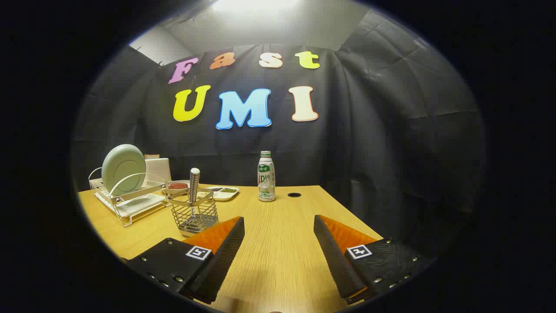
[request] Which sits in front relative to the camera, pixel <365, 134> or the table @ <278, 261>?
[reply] table @ <278, 261>
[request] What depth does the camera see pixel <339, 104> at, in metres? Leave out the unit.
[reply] 0.809
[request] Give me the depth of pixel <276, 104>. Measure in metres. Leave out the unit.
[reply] 0.821
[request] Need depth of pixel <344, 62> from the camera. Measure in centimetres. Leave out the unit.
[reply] 76.5
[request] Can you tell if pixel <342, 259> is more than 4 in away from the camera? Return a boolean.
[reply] false
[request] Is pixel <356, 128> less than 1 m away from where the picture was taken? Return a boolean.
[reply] true
